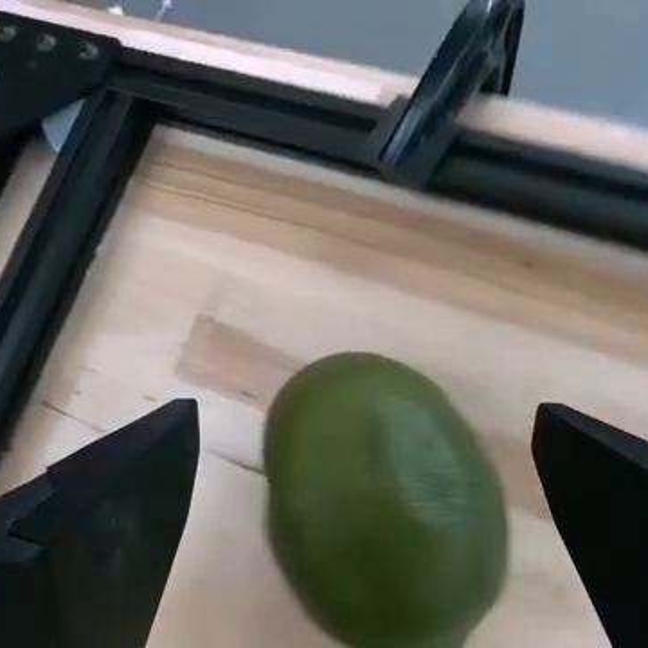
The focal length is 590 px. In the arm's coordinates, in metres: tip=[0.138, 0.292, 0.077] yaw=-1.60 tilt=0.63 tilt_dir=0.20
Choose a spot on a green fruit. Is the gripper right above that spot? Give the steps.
Green fruit: pixel (384, 467)
Where the gripper would land: (393, 446)
Error right in the image ≈ -0.002 m
Error up in the image ≈ -0.005 m
Image right, in the arm's axes = (cos(yaw), sin(yaw)) = (cos(-1.60), sin(-1.60)) = (-0.029, -1.000)
Image up, in the arm's axes = (-sin(yaw), cos(yaw)) = (1.000, -0.029)
Move = error right × image right + error up × image up = -0.002 × (-0.029, -1.000) + (-0.005) × (1.000, -0.029) = (-0.005, 0.002) m
New position = tip + move = (0.138, 0.292) + (-0.005, 0.002) = (0.133, 0.294) m
Distance to move = √((-0.005)² + 0.002²) = 0.005 m
Lined up (within 0.02 m)? 0.005 < 0.02, so yes
